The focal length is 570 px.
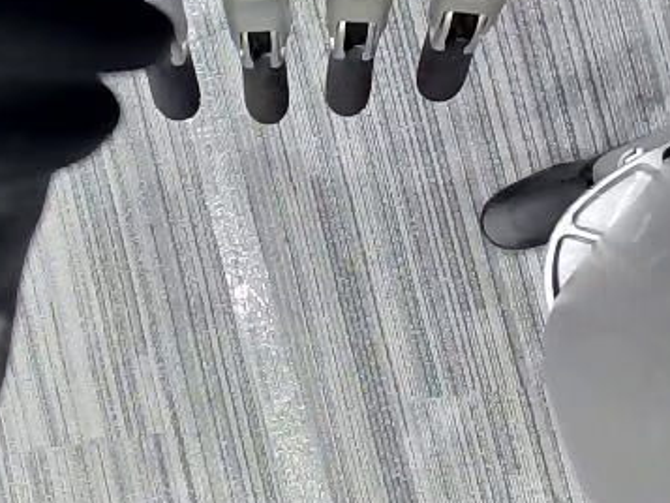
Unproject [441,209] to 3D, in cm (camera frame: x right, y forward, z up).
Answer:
(10.6, 58.7, 4.4)

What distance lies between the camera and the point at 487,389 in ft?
1.985

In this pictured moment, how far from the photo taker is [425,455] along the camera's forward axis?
0.625 meters

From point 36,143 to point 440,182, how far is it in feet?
1.799

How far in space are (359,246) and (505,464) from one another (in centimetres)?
25.8

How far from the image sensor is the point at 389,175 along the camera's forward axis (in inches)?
23.22

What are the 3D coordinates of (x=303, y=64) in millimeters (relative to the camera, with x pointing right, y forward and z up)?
(-34, 587, 199)

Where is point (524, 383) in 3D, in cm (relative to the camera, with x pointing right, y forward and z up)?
(18.3, 59.8, -12.8)

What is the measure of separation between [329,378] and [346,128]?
269 mm

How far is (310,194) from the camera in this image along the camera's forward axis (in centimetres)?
60.5

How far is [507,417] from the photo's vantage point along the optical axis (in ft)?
1.981

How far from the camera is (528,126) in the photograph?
0.566m

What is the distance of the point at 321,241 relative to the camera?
24.01 inches

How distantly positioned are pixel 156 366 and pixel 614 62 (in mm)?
575

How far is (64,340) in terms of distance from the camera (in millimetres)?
684

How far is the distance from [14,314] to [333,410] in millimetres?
587

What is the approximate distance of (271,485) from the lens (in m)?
0.659

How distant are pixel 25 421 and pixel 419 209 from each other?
56.9 centimetres
